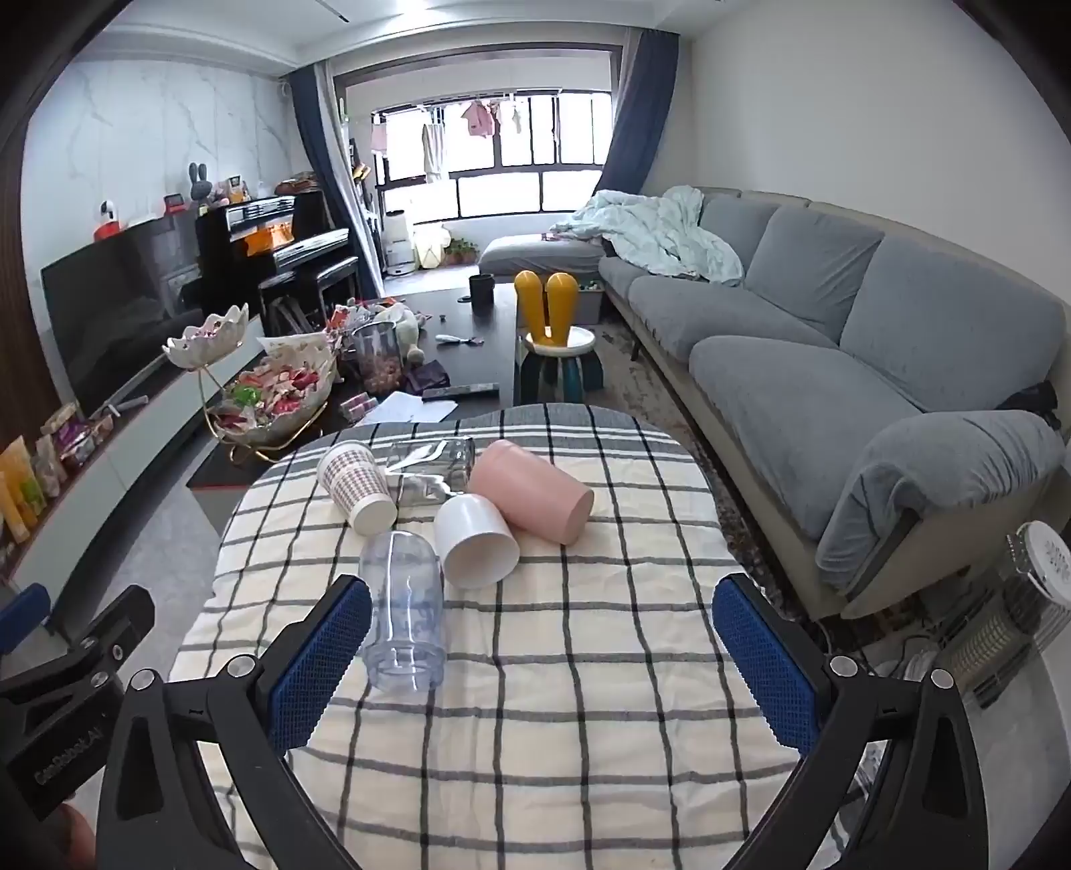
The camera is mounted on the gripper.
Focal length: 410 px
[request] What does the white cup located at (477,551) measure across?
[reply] Around 63 millimetres.
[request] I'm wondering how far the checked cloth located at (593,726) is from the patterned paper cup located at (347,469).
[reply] Around 338 millimetres.
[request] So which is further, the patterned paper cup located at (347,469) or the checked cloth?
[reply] The patterned paper cup.
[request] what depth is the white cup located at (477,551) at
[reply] Around 335 millimetres.
